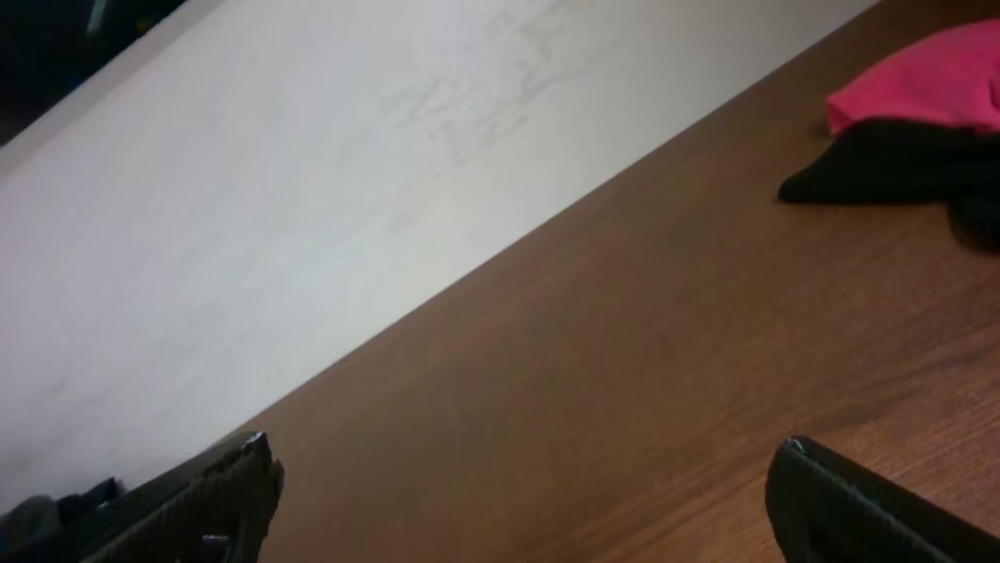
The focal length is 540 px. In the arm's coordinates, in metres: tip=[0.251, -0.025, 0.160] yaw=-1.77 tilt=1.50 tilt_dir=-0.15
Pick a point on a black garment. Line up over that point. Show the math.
Black garment: pixel (897, 160)
Going straight down, the gripper lands: below the image
Error right in the image ≈ 0.186 m
Error up in the image ≈ 0.271 m
Image right, in the arm's axes = (cos(yaw), sin(yaw)) = (cos(-1.77), sin(-1.77)) = (-0.198, -0.980)
Image up, in the arm's axes = (-sin(yaw), cos(yaw)) = (0.980, -0.198)
Move = error right × image right + error up × image up = 0.186 × (-0.198, -0.980) + 0.271 × (0.980, -0.198) = (0.229, -0.236) m
New position = tip + move = (0.251, -0.025) + (0.229, -0.236) = (0.480, -0.261) m
Distance to move = √(0.229² + (-0.236)²) = 0.329 m
Already lined up (within 0.02 m)? 0.329 ≥ 0.02, so no
